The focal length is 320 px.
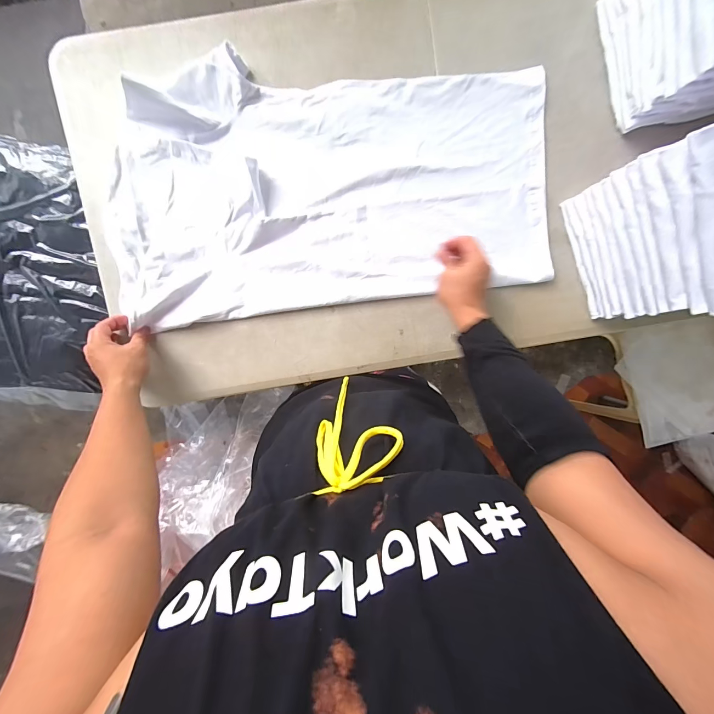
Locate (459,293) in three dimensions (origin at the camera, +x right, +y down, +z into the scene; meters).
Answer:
(0.145, -0.091, 0.451)

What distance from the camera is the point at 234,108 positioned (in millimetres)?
512

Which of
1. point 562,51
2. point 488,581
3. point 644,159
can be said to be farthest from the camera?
point 562,51

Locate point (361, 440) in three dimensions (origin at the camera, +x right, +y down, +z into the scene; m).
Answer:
(0.004, 0.075, 0.286)

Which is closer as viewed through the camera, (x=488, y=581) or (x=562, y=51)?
(x=488, y=581)

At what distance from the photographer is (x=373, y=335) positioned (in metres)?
0.56

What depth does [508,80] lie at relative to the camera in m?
0.52

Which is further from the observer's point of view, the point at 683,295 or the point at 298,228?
the point at 298,228

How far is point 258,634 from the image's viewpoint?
15.1 cm

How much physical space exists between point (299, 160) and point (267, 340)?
0.30m

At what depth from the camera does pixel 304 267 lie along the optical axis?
53.8cm

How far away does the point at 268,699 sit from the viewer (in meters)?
0.13

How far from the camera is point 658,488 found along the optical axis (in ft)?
4.83

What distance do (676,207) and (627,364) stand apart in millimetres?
666

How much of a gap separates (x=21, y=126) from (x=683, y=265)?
2.14 metres

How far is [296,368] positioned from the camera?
56.3 cm

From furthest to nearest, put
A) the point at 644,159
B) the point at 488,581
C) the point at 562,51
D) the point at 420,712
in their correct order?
the point at 562,51 → the point at 644,159 → the point at 488,581 → the point at 420,712

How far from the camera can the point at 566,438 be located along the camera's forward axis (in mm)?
329

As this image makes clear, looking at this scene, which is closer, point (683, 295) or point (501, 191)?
point (683, 295)

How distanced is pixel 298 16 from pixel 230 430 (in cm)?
128.8

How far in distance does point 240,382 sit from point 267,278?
188mm

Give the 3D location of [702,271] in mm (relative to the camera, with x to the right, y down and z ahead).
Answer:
(405, -101, 373)

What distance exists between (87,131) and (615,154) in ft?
2.83
